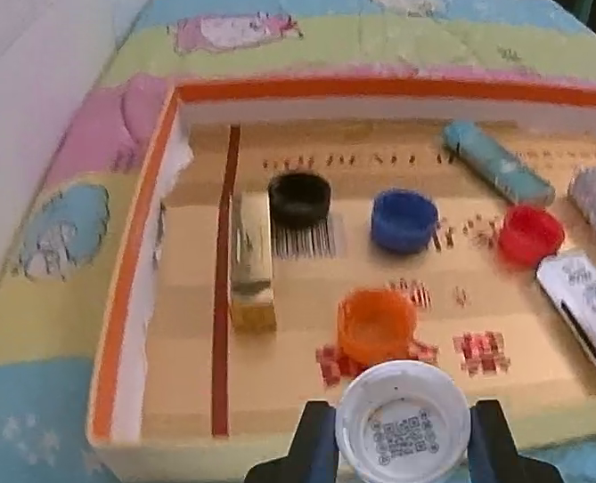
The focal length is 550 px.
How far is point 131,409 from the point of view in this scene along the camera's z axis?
0.597 feet

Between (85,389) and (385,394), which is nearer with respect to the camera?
(385,394)

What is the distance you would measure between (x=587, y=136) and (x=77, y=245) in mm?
318

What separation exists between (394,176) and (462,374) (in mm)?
126

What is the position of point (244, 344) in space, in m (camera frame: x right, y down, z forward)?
(-0.021, 0.040, 0.211)

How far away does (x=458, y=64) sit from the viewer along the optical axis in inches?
16.19

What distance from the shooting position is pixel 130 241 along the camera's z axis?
0.217 metres

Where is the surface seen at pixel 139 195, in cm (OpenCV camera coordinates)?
(-7.1, -2.1, 23.5)

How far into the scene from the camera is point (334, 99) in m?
0.322

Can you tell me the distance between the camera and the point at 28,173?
30.4 cm

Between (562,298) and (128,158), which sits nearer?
(562,298)

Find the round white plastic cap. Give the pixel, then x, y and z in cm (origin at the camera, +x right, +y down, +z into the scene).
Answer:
(403,427), at (2.4, 4.4, 12.1)

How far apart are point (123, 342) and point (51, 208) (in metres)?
0.127

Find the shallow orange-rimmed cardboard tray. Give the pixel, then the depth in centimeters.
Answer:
(127, 267), 20.8 centimeters

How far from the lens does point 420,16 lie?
501 mm

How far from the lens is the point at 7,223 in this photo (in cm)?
27.2

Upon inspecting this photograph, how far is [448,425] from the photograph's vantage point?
0.119m

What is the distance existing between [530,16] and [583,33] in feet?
0.207

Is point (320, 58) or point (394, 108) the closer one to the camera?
point (394, 108)
